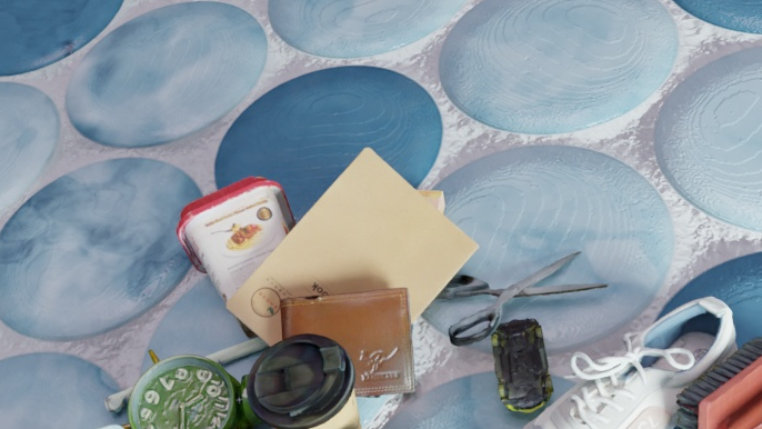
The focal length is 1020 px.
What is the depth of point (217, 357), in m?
1.010
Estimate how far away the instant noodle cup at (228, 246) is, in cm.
103.1
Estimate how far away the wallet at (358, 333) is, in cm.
94.7
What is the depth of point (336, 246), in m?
0.969
